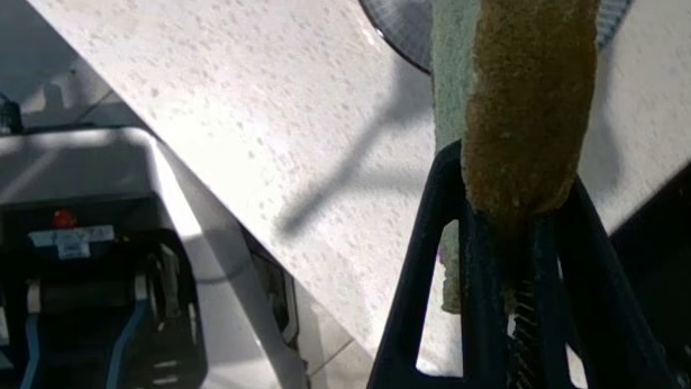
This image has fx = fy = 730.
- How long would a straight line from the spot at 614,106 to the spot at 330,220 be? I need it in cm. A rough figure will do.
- Roughly 20 centimeters
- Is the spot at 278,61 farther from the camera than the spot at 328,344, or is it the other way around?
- The spot at 328,344
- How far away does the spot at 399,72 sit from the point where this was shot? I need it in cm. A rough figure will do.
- Roughly 46 centimeters
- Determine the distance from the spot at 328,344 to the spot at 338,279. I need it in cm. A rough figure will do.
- Roughly 85 centimeters
